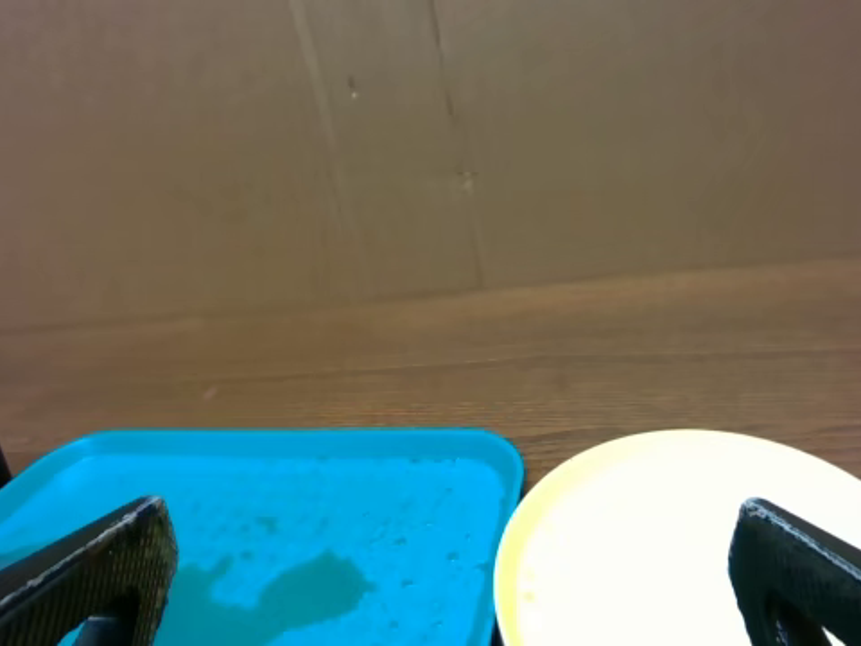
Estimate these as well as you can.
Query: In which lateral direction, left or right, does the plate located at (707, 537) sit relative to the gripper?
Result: Looks like right.
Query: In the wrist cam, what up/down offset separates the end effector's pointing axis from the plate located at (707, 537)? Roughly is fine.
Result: Approximately 6 inches down.
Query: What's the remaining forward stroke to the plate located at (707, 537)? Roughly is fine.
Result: About 6 inches.
